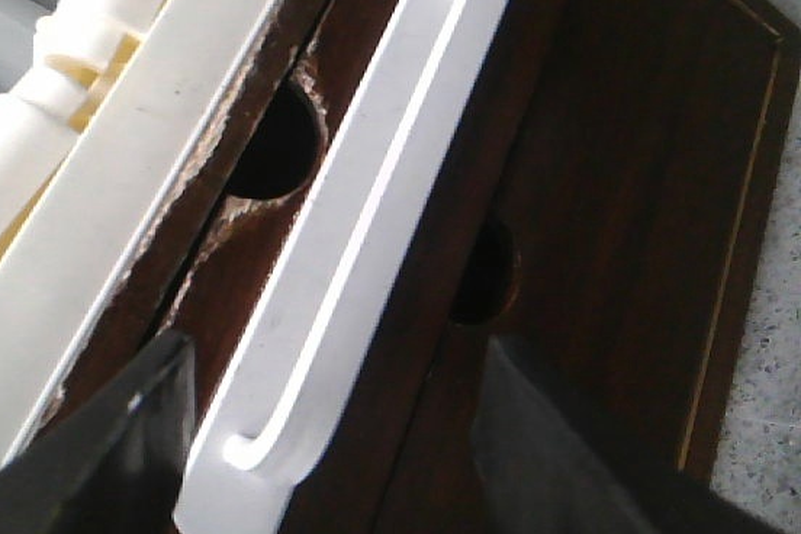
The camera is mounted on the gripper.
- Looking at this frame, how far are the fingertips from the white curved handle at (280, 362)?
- 7.1cm
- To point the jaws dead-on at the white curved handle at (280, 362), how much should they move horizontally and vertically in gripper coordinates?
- 1.3cm left / 3.7cm down
